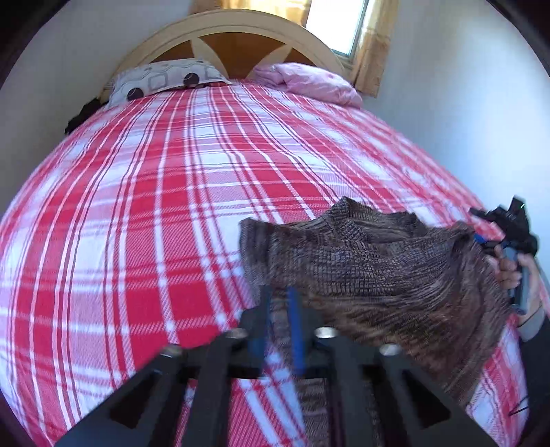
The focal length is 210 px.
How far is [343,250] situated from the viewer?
0.187m

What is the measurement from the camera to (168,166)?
274 mm

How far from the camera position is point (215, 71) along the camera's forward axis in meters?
0.777

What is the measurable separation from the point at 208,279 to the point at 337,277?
0.107 metres

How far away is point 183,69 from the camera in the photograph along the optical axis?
2.201 ft

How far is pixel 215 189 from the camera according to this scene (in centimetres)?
25.0

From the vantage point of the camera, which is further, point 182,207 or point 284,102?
point 284,102

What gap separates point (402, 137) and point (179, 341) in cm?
112.4

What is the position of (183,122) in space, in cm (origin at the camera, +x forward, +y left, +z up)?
(41.5, 21.9, 26.8)

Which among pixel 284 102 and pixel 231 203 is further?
pixel 284 102

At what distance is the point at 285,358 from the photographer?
13.6 centimetres

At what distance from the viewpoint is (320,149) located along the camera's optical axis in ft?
1.341

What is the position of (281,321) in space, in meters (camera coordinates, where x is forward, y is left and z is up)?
(0.146, -0.004, -0.061)

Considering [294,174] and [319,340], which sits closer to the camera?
[319,340]

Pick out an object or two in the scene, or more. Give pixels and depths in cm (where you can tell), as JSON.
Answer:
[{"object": "patterned pillow", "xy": [165, 79], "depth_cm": 63.7}, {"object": "red plaid bed", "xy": [144, 213], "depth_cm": 20.4}, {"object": "wooden headboard", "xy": [227, 38]}, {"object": "brown knitted sweater", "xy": [378, 272], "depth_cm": 18.2}, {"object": "pink pillow", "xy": [309, 83], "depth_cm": 86.2}, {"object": "white wall", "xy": [464, 103]}]

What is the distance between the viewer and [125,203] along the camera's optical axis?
210 millimetres

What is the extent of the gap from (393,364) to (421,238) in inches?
9.42

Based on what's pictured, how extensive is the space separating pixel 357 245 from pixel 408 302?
0.255ft
